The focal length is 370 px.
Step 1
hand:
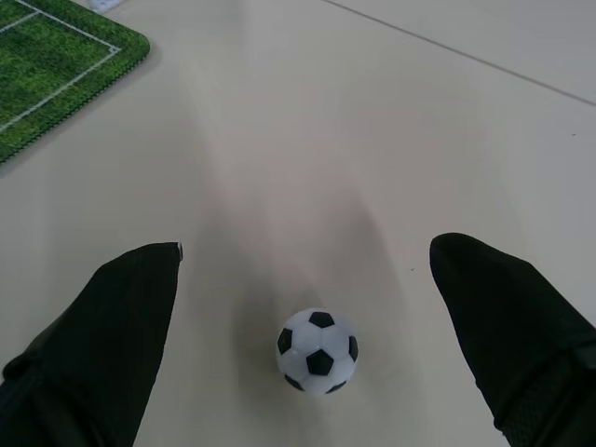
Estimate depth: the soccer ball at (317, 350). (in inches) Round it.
Approximately 4 in.
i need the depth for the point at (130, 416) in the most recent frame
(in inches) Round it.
Approximately 3 in.
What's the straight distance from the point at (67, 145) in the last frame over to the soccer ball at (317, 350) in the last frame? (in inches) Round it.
Approximately 5 in.
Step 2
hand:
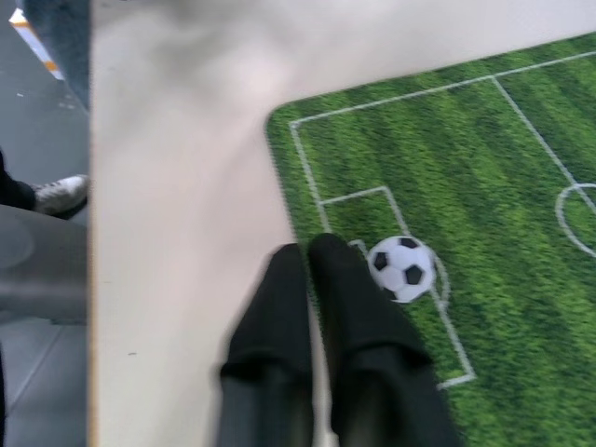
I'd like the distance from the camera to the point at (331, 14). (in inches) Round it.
Approximately 8 in.
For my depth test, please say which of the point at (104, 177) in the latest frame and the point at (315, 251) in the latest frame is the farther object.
The point at (104, 177) in the latest frame.
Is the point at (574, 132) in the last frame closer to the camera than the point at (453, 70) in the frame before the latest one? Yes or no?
Yes.
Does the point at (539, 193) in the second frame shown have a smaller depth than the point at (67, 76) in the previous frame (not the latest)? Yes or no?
Yes.
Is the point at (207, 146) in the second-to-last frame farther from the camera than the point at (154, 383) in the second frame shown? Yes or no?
Yes.
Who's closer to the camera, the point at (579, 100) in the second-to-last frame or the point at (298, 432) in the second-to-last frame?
The point at (298, 432) in the second-to-last frame.
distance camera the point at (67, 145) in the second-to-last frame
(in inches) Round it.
Approximately 6 in.
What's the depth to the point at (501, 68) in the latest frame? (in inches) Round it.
Approximately 7 in.
